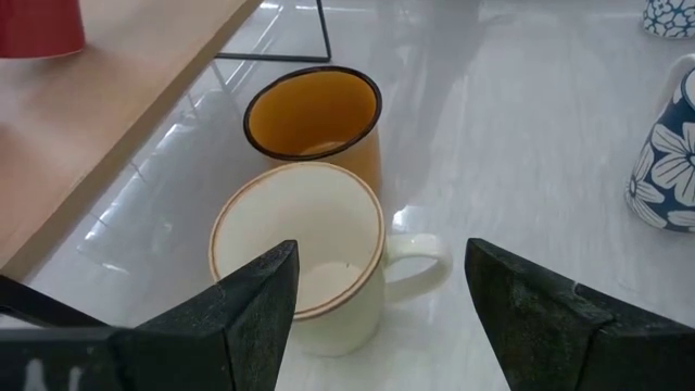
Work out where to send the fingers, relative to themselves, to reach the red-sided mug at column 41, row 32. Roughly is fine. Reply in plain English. Roughly 23 centimeters to the left, 8 centimeters up and 18 centimeters forward.
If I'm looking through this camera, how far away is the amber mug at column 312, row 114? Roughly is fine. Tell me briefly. Somewhere near 34 centimeters.
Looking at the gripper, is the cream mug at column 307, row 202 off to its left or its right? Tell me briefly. Pretty sure it's left.
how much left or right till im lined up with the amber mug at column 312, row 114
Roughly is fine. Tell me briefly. Something like 5 centimeters to the left.
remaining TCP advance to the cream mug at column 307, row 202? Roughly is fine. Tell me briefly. The cream mug at column 307, row 202 is 9 centimeters ahead.
